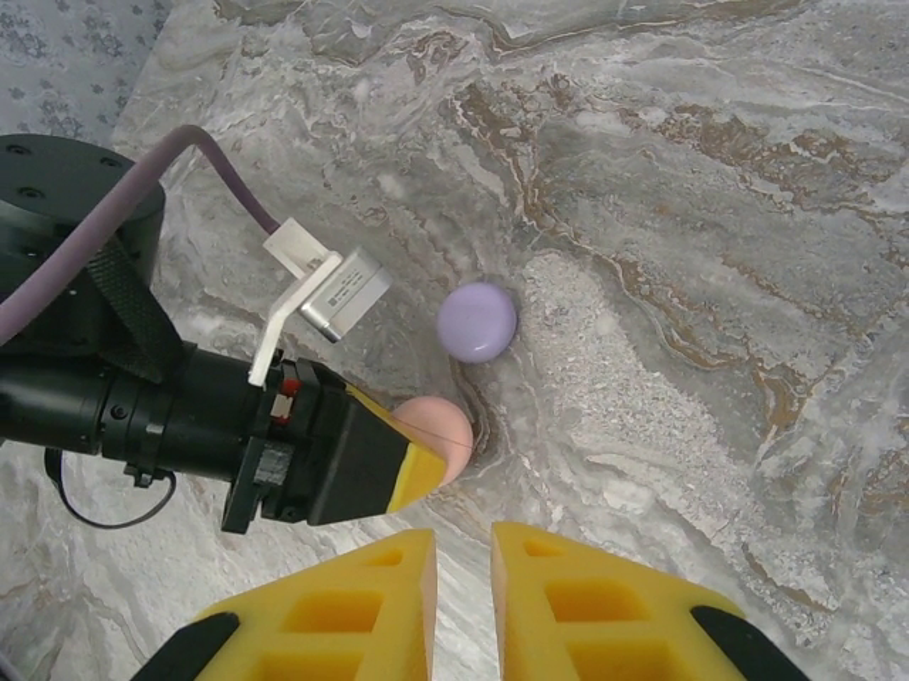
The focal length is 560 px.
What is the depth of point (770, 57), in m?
0.314
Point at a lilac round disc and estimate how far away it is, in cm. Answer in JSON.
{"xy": [477, 318], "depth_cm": 32.4}
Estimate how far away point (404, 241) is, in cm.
39.4
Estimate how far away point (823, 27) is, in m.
0.305
